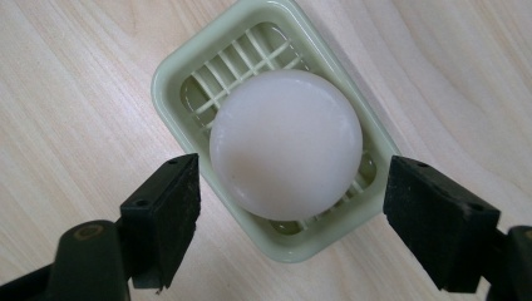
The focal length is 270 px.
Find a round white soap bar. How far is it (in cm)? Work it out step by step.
Position in the image: (286, 143)
Endpoints: (286, 69), (286, 221)
Span in pixels = 221 - 69 = 152 px
True span: about 6.4 cm
Depth = focal length * true span / span in pixels = 270 * 6.4 / 152 = 11.4 cm
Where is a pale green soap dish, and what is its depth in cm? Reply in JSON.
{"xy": [188, 63], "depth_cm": 13.3}
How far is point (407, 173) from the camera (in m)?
0.085
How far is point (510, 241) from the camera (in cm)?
6.0
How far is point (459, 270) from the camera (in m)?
0.067
